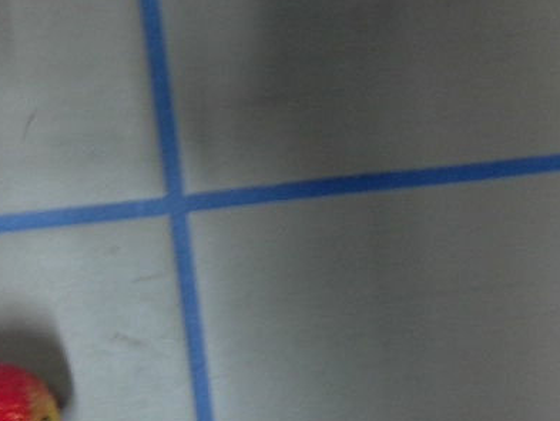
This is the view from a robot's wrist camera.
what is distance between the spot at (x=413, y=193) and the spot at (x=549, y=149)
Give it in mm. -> I get 79 mm.
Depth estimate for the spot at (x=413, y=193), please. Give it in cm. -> 36.9 cm, roughly.
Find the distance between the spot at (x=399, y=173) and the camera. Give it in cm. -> It's 36.6 cm away.
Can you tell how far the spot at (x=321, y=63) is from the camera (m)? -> That's 0.346 m.
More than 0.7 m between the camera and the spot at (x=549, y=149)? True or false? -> false
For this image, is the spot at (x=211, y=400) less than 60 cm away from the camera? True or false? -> true
